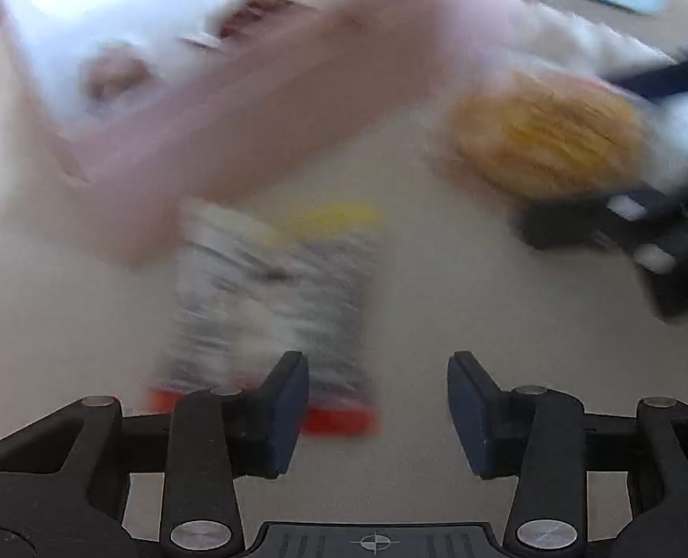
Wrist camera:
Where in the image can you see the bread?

(544, 130)

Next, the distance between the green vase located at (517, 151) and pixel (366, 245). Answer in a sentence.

I don't see the green vase anywhere in the frame.

